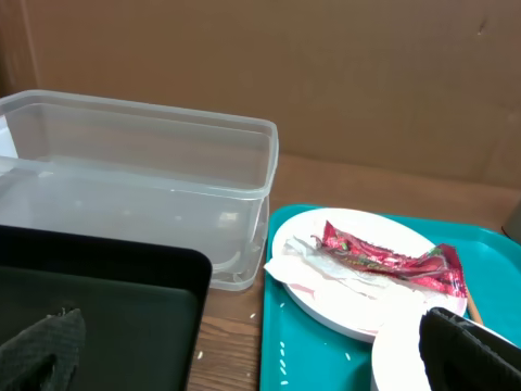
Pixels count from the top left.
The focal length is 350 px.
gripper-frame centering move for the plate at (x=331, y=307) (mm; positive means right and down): [65, 139]
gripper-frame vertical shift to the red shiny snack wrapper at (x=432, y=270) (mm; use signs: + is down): 120
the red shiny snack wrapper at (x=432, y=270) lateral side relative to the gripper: right
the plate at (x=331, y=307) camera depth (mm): 291
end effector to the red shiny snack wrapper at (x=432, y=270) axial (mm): 176
